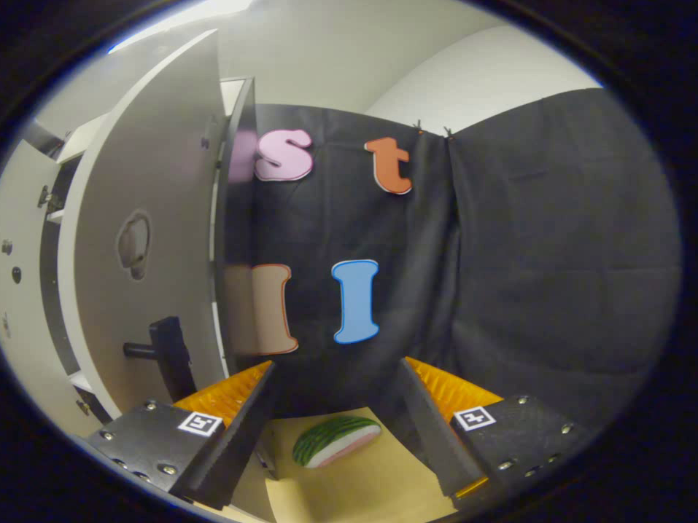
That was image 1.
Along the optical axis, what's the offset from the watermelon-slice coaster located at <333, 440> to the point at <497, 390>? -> The point at <497, 390> is 19.8 cm farther back.
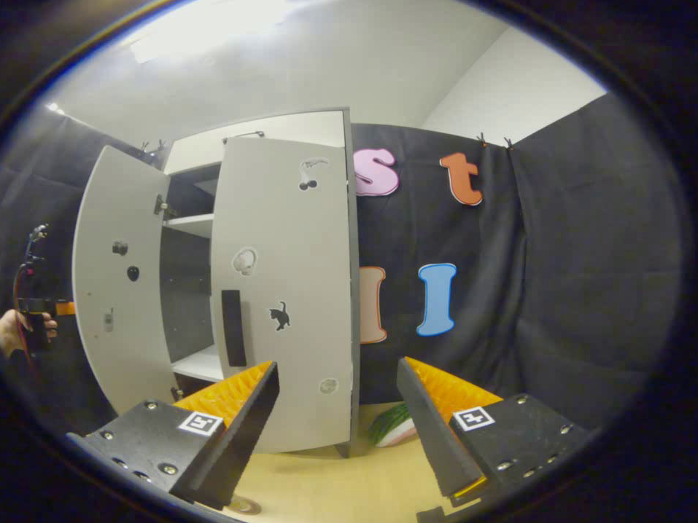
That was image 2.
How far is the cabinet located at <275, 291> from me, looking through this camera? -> It's roughly 41.8 cm from the lens.
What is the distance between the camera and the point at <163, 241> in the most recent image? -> Close to 47.5 cm.
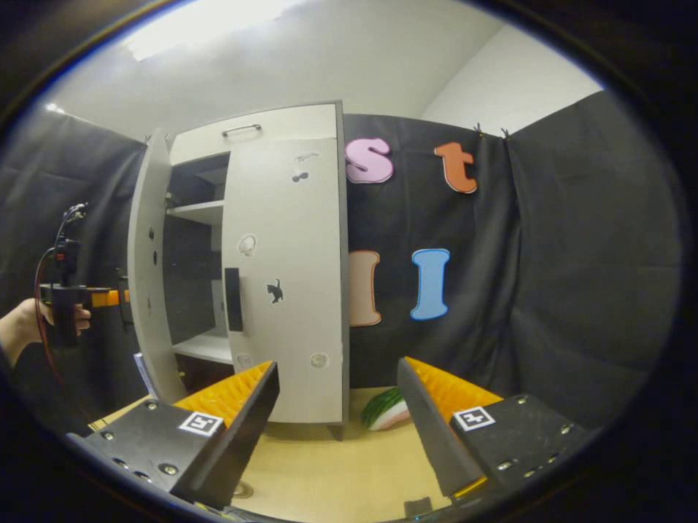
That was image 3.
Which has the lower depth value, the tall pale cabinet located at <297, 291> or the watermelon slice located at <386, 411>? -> The tall pale cabinet is in front.
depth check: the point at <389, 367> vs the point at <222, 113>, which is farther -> the point at <222, 113>
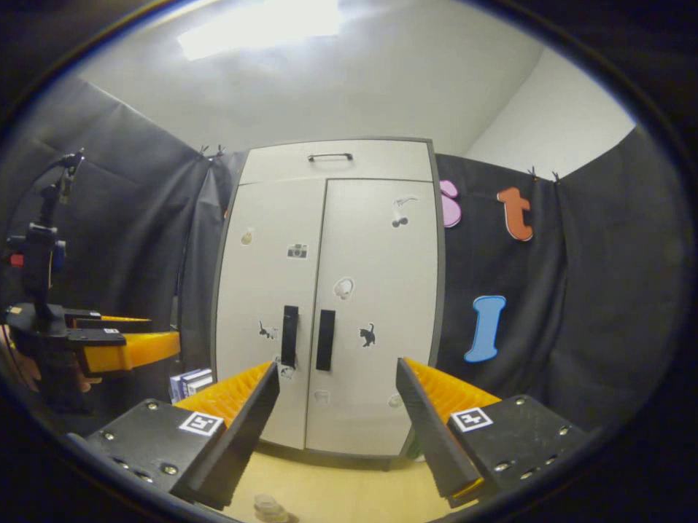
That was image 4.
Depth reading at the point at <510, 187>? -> 86.3 cm.
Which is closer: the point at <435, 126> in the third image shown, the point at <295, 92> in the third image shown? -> The point at <435, 126> in the third image shown, it seems.
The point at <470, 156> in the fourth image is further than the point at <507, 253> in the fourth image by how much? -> Close to 128.9 cm.
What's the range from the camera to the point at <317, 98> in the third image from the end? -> I'd say 159.9 cm.
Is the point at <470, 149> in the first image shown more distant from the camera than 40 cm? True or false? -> True.
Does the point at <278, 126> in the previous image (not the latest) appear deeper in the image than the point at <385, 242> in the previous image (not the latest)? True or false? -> False.
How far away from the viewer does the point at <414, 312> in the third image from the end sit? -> I'd say 81.9 cm.
